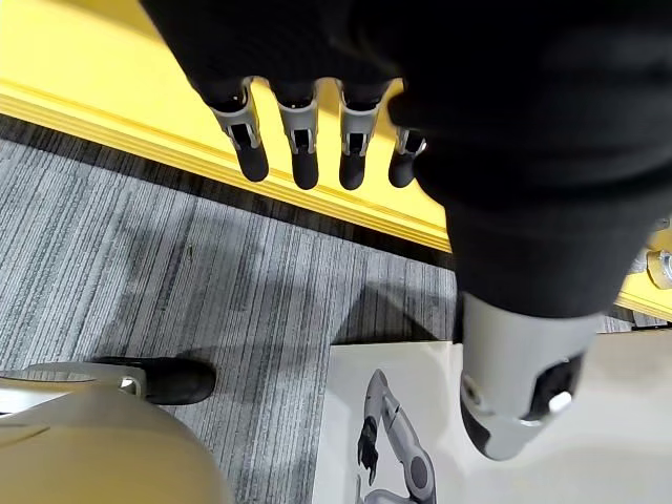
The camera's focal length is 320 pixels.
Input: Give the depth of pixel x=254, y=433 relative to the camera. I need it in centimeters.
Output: 52.2
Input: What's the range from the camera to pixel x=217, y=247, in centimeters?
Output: 58.2
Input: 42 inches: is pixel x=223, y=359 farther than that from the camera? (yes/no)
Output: no
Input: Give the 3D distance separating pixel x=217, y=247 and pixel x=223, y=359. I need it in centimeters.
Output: 19.9
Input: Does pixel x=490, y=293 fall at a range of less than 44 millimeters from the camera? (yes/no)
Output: no
